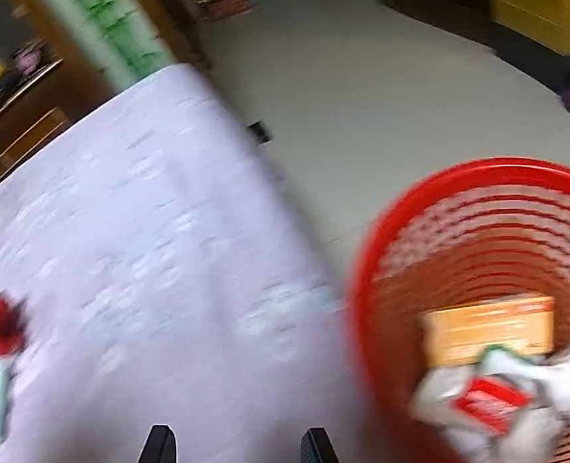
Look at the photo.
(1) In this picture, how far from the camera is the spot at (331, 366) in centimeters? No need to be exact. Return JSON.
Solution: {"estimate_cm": 21}
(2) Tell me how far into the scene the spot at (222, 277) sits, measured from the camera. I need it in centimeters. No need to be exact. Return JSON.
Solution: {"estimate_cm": 29}
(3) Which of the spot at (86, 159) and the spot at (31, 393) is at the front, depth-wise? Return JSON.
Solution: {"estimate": "spot at (31, 393)"}
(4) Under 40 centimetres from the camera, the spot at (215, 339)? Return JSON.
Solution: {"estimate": true}
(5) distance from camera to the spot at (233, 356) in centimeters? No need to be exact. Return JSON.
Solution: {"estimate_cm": 24}
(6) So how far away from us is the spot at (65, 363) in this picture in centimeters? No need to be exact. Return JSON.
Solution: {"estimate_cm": 29}
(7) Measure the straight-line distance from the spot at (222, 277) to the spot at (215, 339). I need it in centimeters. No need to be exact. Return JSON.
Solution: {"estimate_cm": 5}
